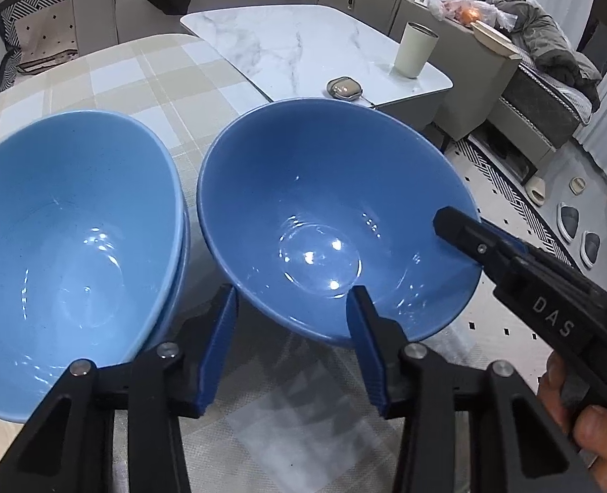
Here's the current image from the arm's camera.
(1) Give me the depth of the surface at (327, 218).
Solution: Approx. 27.5 cm
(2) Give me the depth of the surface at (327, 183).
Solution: Approx. 27.4 cm
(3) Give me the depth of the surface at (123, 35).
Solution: Approx. 120.3 cm
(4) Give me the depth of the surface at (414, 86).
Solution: Approx. 79.4 cm
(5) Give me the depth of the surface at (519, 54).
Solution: Approx. 94.8 cm
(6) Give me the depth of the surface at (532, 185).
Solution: Approx. 154.3 cm
